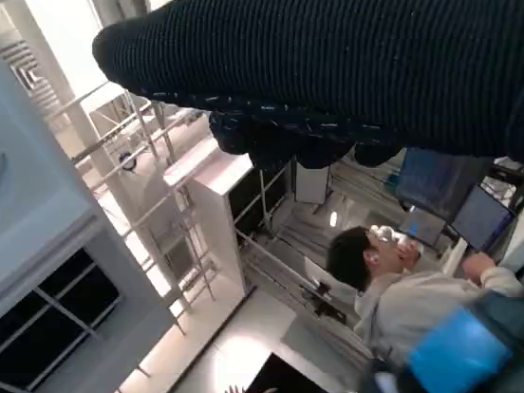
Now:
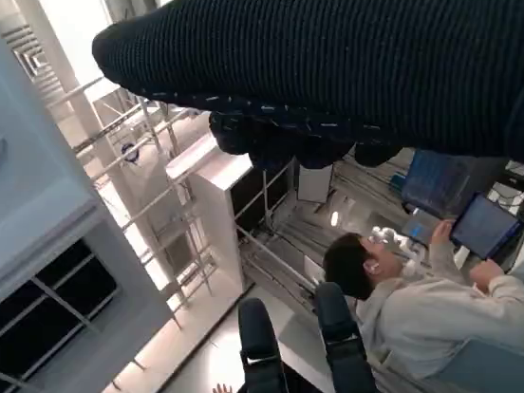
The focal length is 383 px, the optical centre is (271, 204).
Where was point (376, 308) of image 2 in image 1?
[373, 302]
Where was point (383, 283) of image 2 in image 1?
[380, 278]
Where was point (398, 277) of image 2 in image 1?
[395, 272]
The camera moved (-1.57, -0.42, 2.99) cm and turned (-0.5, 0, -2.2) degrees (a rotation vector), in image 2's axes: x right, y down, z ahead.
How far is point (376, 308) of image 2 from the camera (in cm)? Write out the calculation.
Match in image 1: (373, 302)
Lens distortion: small
Without the rotation = (373, 302) rotated by (0.5, 0, 2.2) degrees = (369, 302)
Shift in x = 369 − 376 = -7 px, too small to triangulate
Depth ≈ 111.3 cm
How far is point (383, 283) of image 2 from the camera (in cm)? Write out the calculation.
Match in image 1: (380, 278)
Lens distortion: small
Without the rotation = (380, 278) rotated by (0.5, 0, 2.2) degrees = (377, 279)
Shift in x = 377 − 383 = -6 px, too small to triangulate
Depth ≈ 114.5 cm
